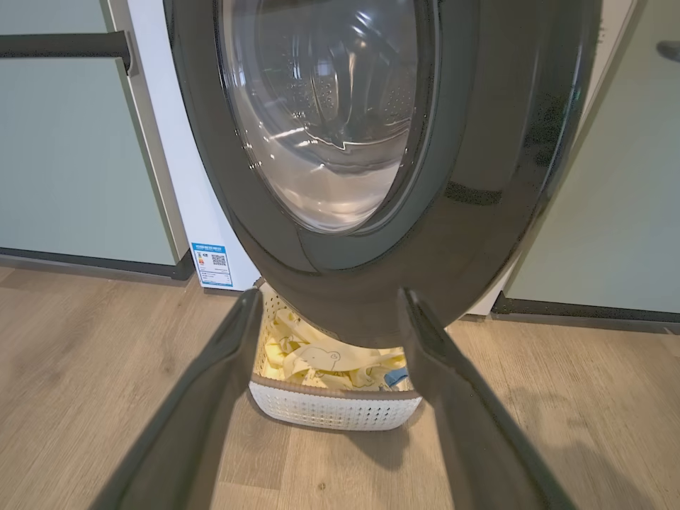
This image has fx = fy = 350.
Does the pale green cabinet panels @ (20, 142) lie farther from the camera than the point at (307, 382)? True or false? True
